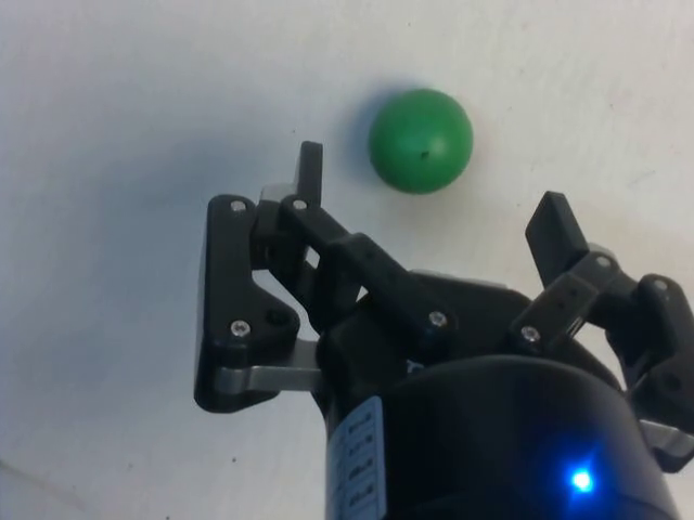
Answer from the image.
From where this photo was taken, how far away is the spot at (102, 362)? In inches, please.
15.2 in
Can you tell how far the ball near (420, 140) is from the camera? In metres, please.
0.258 m
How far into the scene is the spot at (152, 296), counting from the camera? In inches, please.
14.0 in
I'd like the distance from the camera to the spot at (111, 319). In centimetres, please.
36.6 cm
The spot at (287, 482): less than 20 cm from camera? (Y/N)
N
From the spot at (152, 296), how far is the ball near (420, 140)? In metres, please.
0.177 m
